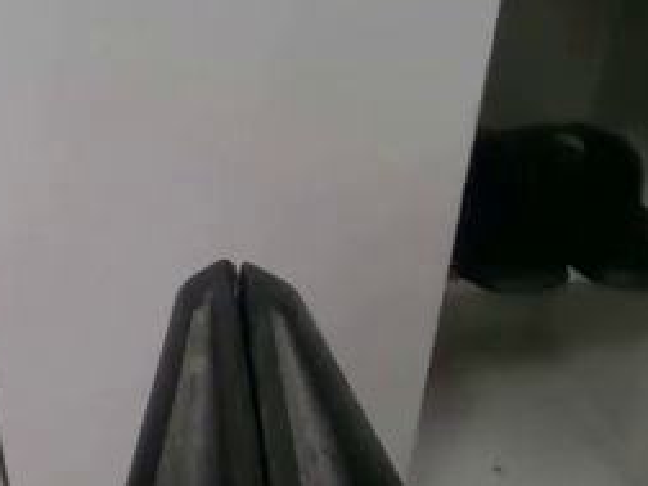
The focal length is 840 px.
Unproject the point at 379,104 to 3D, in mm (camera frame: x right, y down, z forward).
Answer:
(21, -57, 367)

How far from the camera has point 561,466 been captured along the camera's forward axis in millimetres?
643

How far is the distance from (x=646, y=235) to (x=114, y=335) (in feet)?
1.034

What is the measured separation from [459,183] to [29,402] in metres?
0.225

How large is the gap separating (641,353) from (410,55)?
367 mm

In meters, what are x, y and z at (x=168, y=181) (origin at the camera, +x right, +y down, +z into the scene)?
(-0.066, -0.026, 0.353)

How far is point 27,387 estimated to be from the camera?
38.2 cm

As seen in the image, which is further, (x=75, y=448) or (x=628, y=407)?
(x=628, y=407)

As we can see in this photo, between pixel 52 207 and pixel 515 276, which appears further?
pixel 515 276

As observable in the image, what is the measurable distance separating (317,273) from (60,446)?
0.156m

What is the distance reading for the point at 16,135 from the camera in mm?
325

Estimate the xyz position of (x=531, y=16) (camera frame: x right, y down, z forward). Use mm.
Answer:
(140, -157, 644)

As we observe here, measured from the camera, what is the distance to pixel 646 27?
0.627 m

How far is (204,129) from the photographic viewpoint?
348 mm

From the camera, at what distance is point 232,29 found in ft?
1.088

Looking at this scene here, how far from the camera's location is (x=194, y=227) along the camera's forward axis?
0.368 metres

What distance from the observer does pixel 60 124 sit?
1.077 ft

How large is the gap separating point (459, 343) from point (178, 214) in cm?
43.2

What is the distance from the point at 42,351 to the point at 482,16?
23.7 centimetres

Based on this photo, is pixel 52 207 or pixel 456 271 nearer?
pixel 52 207

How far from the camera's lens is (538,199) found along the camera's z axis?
551 mm
